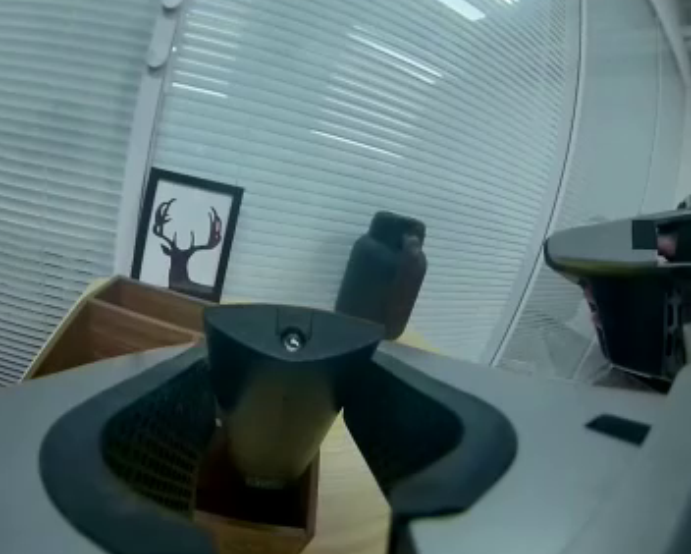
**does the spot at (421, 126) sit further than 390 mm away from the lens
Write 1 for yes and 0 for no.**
1

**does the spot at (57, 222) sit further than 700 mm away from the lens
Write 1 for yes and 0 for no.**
0

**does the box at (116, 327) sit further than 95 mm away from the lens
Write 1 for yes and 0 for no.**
1

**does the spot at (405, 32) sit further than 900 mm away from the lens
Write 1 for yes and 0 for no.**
0

